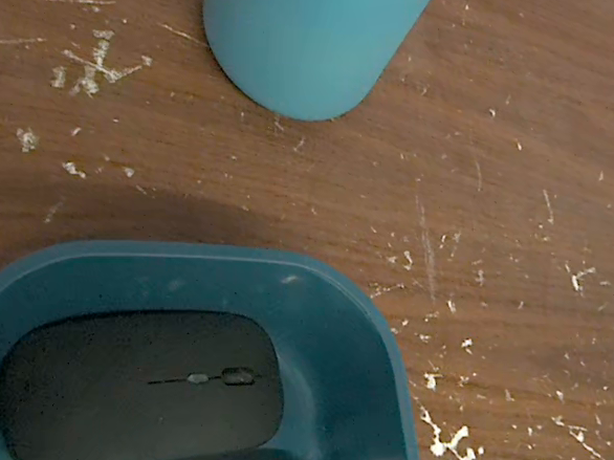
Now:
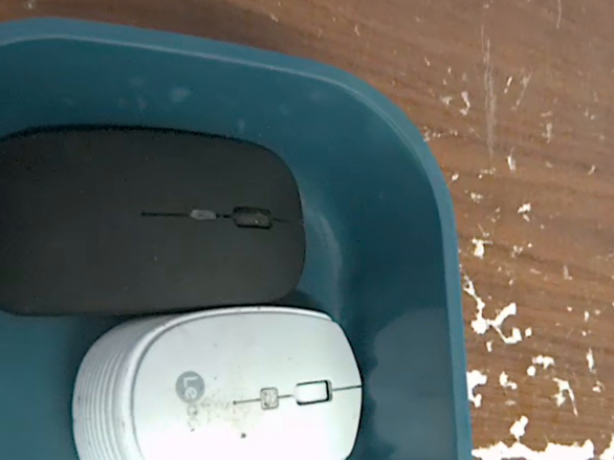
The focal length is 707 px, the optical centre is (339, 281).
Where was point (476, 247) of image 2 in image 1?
[428, 381]
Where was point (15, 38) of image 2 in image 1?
[52, 261]
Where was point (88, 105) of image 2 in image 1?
[102, 300]
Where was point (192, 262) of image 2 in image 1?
[191, 419]
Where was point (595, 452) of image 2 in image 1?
out of view
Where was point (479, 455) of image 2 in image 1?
out of view
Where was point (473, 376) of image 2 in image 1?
out of view
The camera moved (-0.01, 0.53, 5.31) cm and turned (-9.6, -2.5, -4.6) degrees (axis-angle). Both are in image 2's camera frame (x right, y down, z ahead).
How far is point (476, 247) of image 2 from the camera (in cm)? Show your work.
Same point in image 1: (428, 381)
Lens distortion: small, but non-square pixels can throw off triangulation
Depth by eye ~ 30.8 cm
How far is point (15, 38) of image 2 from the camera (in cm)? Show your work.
Same point in image 1: (52, 261)
Lens distortion: small, but non-square pixels can throw off triangulation
Depth by eye ~ 17.8 cm
